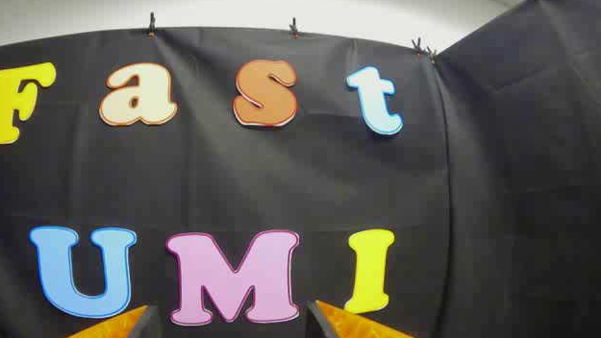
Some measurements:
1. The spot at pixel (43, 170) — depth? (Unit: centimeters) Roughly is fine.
About 65 centimeters.
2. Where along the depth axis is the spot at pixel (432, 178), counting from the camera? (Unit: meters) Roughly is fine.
Estimated at 1.01 meters.
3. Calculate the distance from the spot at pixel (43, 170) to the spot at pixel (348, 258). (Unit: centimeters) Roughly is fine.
They're about 93 centimeters apart.
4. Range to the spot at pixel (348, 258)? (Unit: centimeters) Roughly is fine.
About 86 centimeters.
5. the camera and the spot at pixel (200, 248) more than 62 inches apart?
No
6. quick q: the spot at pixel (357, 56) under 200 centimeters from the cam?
Yes
